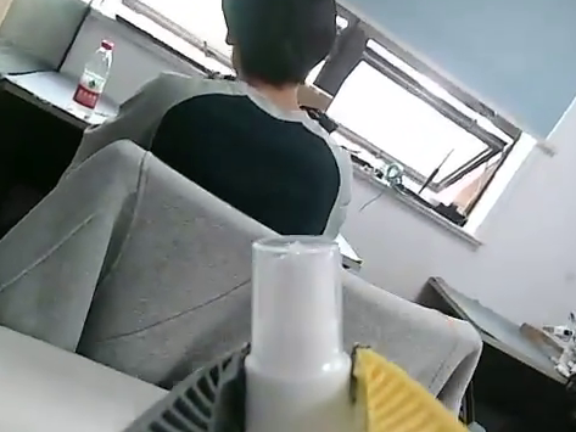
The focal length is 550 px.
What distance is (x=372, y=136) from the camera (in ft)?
7.332

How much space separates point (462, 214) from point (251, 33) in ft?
5.582

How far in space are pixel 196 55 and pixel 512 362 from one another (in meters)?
1.600

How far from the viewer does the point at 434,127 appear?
2.236 m

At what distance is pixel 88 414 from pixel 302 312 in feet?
1.380

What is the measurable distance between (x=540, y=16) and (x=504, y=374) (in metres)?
1.325

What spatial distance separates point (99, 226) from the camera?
0.537 meters

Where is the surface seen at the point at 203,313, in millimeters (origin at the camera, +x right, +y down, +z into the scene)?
(-86, 100, 561)

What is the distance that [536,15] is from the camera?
6.765 feet

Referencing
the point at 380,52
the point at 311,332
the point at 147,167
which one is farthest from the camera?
the point at 380,52

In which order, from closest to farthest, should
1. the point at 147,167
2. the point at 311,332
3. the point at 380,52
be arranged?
the point at 311,332, the point at 147,167, the point at 380,52

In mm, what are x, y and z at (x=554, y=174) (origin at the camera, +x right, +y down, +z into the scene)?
(1126, -175, 2297)

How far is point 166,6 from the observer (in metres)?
2.091

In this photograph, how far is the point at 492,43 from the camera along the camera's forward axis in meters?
2.078

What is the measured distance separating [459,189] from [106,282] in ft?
6.459

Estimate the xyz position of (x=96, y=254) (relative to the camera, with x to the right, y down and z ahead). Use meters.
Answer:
(-0.186, 0.038, 0.544)

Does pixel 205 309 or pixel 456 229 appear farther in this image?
pixel 456 229

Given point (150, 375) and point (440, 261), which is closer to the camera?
point (150, 375)

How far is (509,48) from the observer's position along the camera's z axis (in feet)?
6.837

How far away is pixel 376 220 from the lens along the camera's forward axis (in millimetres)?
2307

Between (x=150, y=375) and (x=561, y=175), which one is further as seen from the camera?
(x=561, y=175)

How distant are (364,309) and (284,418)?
0.452 m

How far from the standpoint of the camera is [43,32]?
5.510 ft
